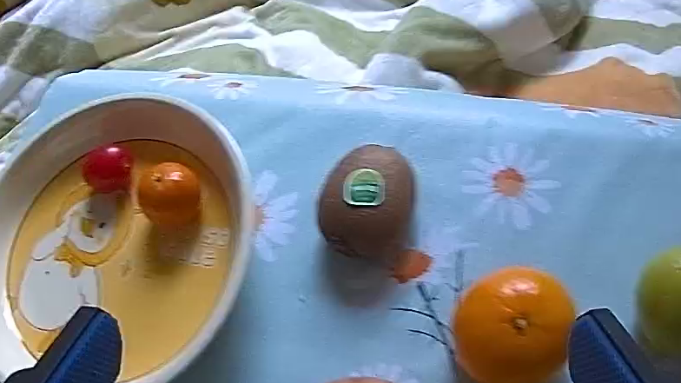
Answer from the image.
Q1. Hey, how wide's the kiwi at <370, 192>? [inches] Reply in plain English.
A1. Best guess: 1.9 inches.

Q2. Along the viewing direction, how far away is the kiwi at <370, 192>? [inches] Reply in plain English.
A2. Roughly 10.5 inches from the viewpoint.

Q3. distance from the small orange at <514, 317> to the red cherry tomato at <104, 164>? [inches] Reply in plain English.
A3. About 9.8 inches apart.

